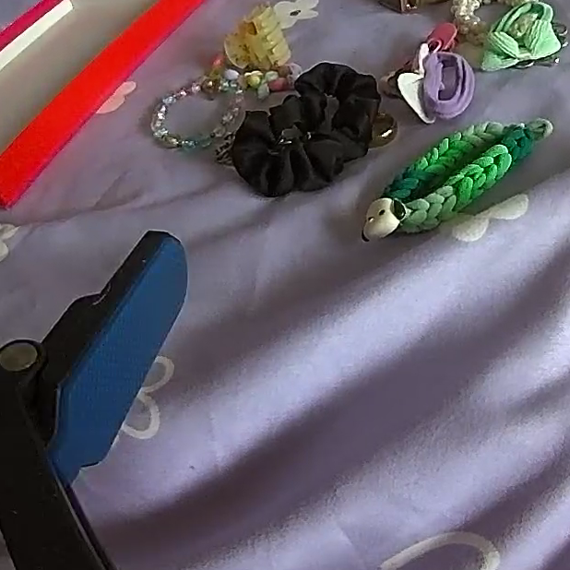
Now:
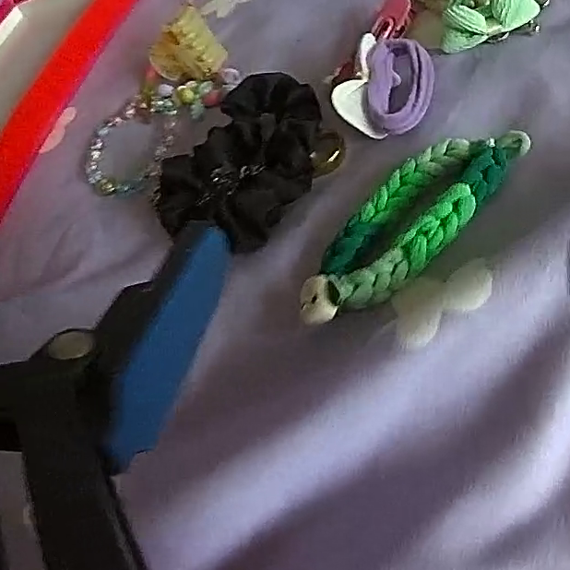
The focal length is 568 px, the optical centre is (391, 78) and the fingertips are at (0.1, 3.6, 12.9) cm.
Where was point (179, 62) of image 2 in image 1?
[249, 52]
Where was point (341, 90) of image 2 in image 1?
[404, 78]
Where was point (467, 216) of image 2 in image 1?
[505, 168]
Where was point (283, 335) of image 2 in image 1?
[347, 245]
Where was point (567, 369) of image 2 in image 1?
out of view
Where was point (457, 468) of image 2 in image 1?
[498, 336]
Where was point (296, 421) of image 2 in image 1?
[356, 305]
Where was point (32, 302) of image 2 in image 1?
[89, 221]
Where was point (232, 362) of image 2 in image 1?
[303, 262]
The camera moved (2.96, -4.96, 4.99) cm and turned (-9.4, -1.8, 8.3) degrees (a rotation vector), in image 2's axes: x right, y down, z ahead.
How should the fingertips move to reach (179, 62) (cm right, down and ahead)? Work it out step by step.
In image 1: (249, 52)
Lens distortion: small
Without the rotation = (249, 52) rotated by (9.4, 1.8, -8.3) degrees = (256, -22)
Shift in y = -22 - 62 = -84 px
Pixels from centre = -22 - 78 = -100 px
Depth = (focal length × move down - pixels from centre × move ahead) / shift = (568 × (-4.96) - (-100) × 4.99) / (-84) = (-2817.28 - (-499)) / (-84) = -2318.28 / (-84) = 27.6 cm
Right of the camera ≈ -10.9 cm
Down from the camera ≈ -0.8 cm
Offset = (right, down, depth) - fingertips = (-10.9, -0.8, 27.6) - (0.1, 3.6, 12.9) = (-11.0, -4.4, 14.7) cm
If I closed now, would that point be between the fingertips? no
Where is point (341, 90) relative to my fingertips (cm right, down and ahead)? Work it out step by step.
In image 1: (404, 78)
Lens distortion: small
Without the rotation = (404, 78) rotated by (9.4, 1.8, -8.3) degrees = (415, -19)
Shift in y = -19 - 90 = -109 px
Pixels from centre = -19 - 78 = -97 px
Depth = (focal length × move down - pixels from centre × move ahead) / shift = (568 × (-4.96) - (-97) × 4.99) / (-109) = (-2817.28 - (-484.03)) / (-109) = -2333.25 / (-109) = 21.4 cm
Right of the camera = (x - centre x) × depth / focal length = (341 - 391) × 21.4 / 568 = -1.9 cm
Down from the camera = (y - centre y) × depth / focal length = (90 - 78) × 21.4 / 568 = 0.5 cm
Offset = (right, down, depth) - fingertips = (-1.9, 0.5, 21.4) - (0.1, 3.6, 12.9) = (-2.0, -3.1, 8.5) cm
If I closed now, would that point be between the fingertips? no
